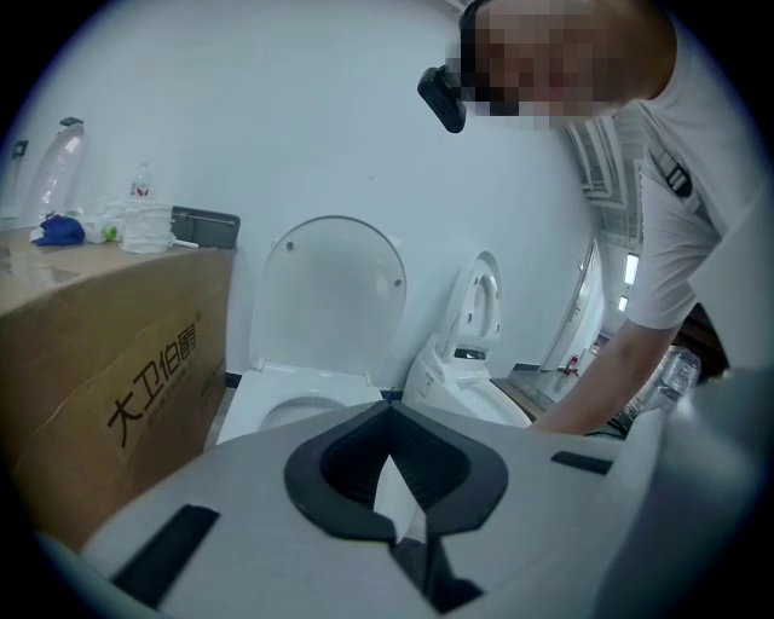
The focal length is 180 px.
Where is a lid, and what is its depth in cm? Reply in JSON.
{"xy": [331, 298], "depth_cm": 42.4}
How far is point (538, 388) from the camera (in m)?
1.424
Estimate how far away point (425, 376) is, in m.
0.778
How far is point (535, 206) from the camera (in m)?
1.014
